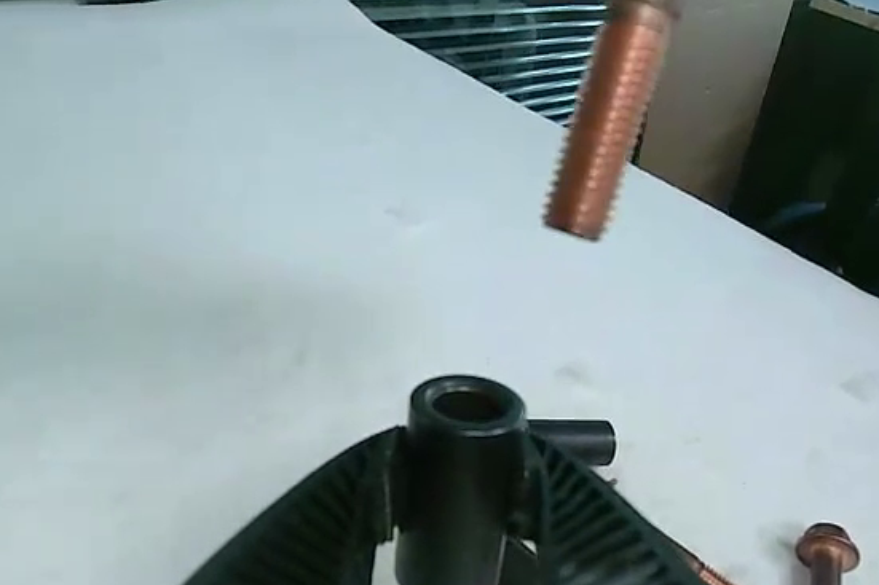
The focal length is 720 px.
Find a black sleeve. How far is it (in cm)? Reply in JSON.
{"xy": [463, 493], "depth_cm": 11.2}
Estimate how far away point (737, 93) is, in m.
1.271
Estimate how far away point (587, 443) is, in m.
0.263
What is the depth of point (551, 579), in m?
0.092
